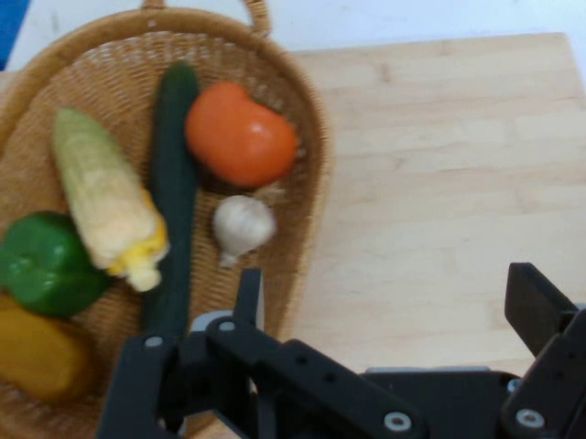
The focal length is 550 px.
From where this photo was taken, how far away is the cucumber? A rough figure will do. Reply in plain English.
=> Roughly 44 centimetres from the viewpoint.
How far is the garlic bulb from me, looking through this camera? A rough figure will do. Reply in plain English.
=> It's about 42 centimetres away.
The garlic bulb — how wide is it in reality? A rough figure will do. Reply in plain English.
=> 5 centimetres
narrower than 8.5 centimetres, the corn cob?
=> yes
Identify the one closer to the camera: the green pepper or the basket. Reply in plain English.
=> The green pepper is closest.
